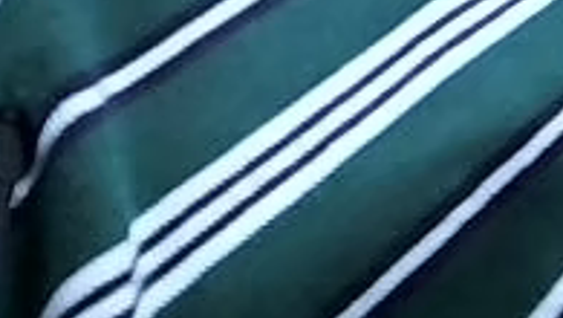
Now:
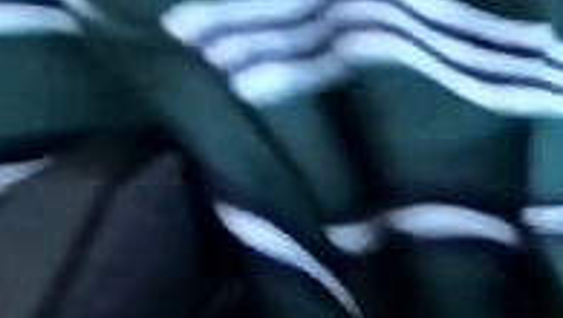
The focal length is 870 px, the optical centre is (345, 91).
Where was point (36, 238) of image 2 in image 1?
on the gripper
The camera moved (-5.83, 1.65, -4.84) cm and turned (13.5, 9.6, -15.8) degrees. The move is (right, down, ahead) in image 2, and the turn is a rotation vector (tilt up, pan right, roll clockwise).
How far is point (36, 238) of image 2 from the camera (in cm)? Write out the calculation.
Same point in image 1: it moves with the camera, so can't triangulate
Depth ~ 7.2 cm
